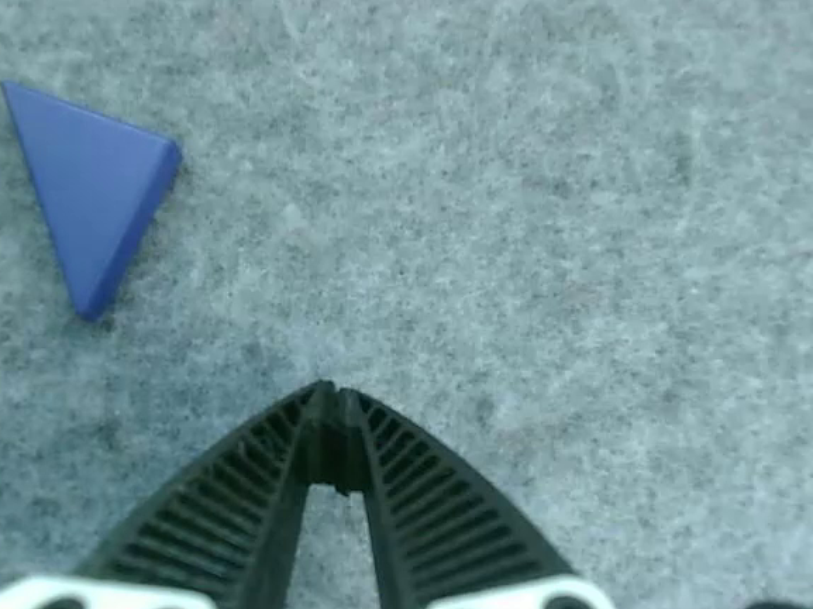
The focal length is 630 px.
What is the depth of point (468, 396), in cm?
14.3
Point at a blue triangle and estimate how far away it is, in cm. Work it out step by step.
Location: (88, 189)
Edges: (39, 203), (181, 156)
Span in the image = sqrt((181 - 39)^2 + (203 - 156)^2) = 150 px
True span ≈ 3.4 cm
Distance from the camera = focal length * true span / span in the image = 630 * 3.4 / 150 = 14.3 cm
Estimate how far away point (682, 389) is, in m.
0.142
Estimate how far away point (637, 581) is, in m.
0.133
